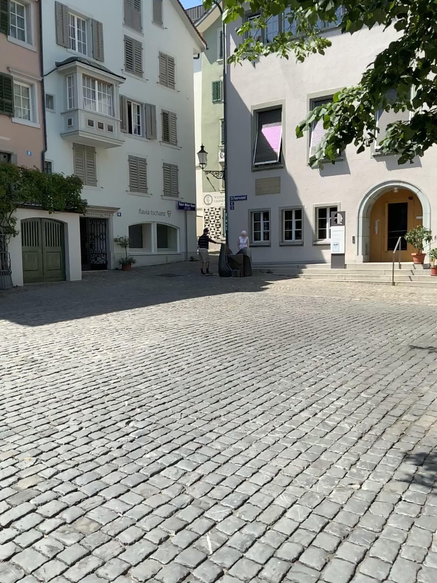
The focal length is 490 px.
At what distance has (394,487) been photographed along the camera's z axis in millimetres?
2918

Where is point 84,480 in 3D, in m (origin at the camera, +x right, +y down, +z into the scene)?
(-0.87, 1.22, 3.12)

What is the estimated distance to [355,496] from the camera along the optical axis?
283 cm

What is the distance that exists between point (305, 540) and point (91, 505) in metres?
1.23

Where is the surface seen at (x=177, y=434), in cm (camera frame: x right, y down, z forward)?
(-33, 114, 383)

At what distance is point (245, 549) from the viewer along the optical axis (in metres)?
2.39

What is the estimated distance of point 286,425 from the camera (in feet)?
12.9

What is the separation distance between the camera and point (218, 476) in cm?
312

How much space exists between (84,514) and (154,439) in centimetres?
108

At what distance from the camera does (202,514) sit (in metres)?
2.69

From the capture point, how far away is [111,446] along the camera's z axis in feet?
12.0

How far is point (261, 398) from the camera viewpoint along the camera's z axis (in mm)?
4629

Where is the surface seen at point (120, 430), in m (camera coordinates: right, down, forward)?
(-0.80, 1.14, 3.95)

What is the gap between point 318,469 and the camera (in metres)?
3.17
